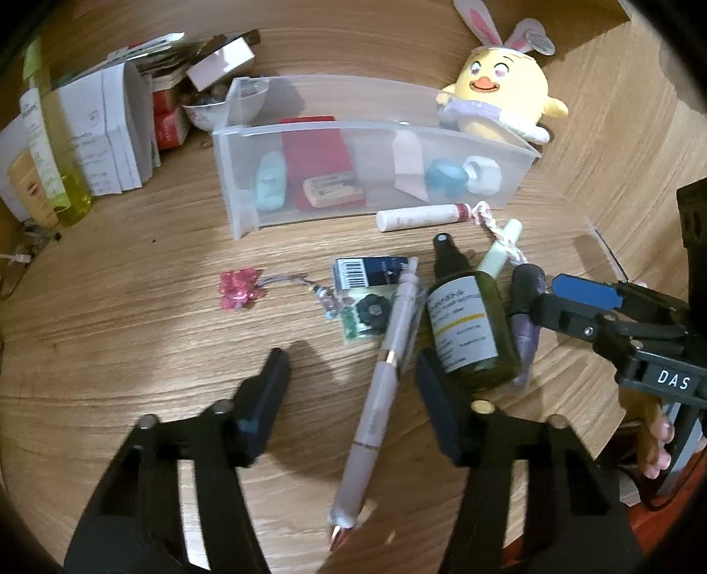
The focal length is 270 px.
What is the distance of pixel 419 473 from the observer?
0.333 feet

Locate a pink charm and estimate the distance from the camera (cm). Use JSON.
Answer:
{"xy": [239, 287], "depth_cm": 14.5}

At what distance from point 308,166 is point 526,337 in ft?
0.52

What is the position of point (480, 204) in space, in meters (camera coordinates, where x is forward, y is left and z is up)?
(0.203, -0.107, 0.068)

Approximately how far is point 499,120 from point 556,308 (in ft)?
0.90

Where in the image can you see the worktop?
(111,336)

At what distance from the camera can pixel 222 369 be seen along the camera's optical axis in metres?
0.12

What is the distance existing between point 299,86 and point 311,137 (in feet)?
0.51

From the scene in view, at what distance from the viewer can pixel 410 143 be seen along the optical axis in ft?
0.50

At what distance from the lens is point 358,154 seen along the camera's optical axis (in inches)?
5.93

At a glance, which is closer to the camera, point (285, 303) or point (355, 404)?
point (355, 404)

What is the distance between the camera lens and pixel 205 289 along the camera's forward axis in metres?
0.14

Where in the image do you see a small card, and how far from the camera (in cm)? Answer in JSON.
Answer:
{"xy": [367, 318], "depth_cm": 13.5}

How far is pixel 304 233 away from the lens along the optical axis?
0.18 meters

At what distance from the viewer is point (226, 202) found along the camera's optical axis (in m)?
0.15

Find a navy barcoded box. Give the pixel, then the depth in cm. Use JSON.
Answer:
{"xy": [371, 272], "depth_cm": 15.9}

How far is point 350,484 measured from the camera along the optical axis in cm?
8.6

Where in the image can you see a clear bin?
[371,133]

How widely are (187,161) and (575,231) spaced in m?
0.47

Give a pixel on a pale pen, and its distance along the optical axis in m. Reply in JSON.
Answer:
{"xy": [385, 375], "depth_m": 0.108}

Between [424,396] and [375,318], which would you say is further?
[375,318]

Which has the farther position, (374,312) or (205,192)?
(205,192)

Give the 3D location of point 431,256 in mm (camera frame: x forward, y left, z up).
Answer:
(185, -55, 21)
